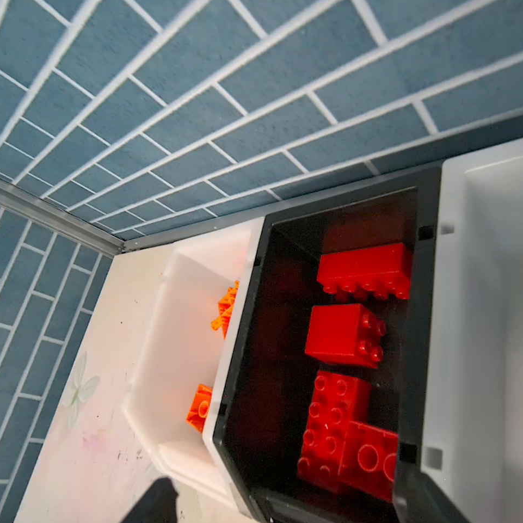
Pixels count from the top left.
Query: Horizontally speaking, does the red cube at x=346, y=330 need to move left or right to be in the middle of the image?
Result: left
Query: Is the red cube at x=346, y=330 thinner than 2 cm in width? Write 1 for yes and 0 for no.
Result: 0
